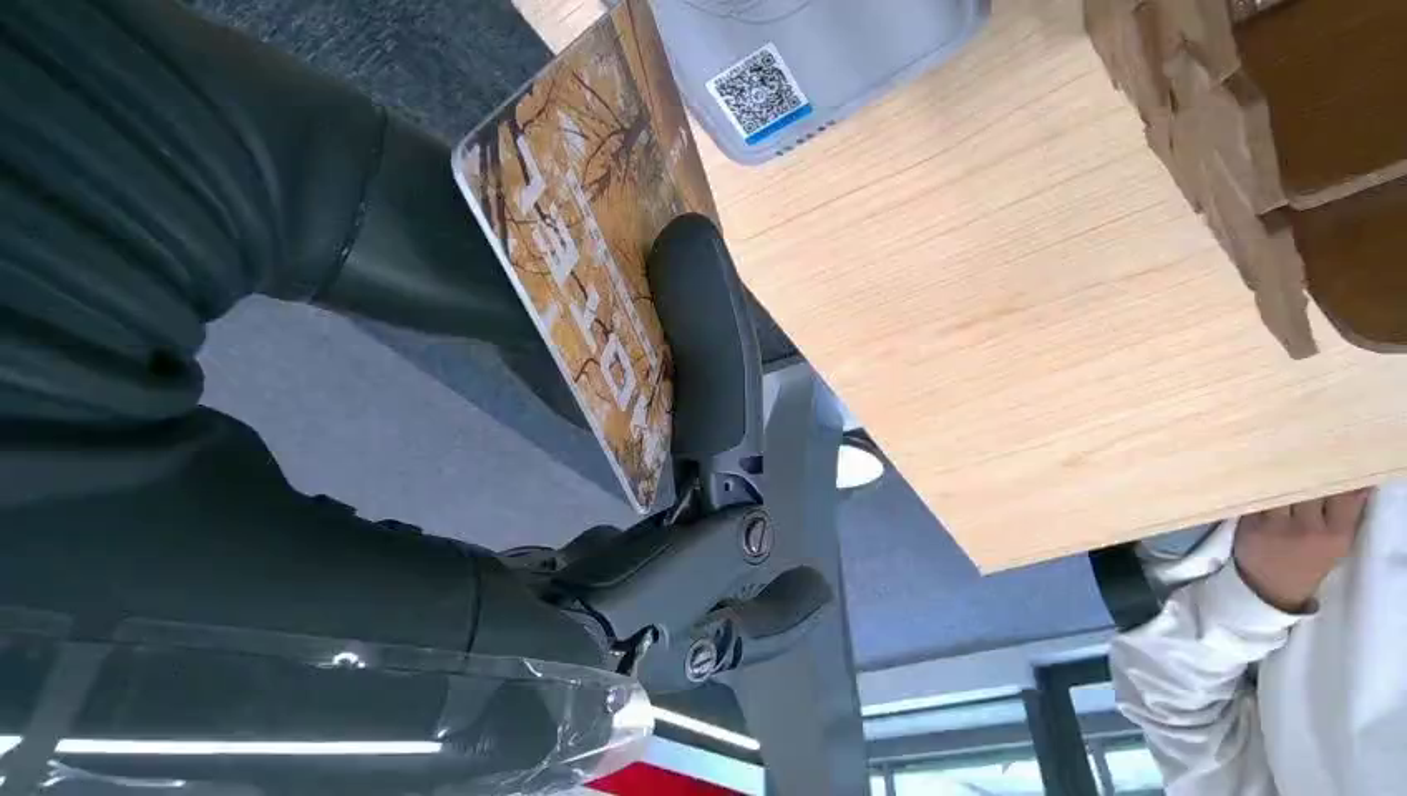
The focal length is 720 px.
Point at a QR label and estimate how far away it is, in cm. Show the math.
Location: (762, 92)
Endpoints: (736, 61), (779, 128)
Apparent span = √((779 − 736)² + (128 − 61)²) = 80 px
Actual span ≈ 2.3 cm
Distance from the camera = focal length × actual span / apparent span = 720 × 2.3 / 80 = 20.7 cm
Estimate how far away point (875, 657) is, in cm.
326.4
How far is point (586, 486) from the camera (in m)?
2.044
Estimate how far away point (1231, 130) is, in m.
0.127
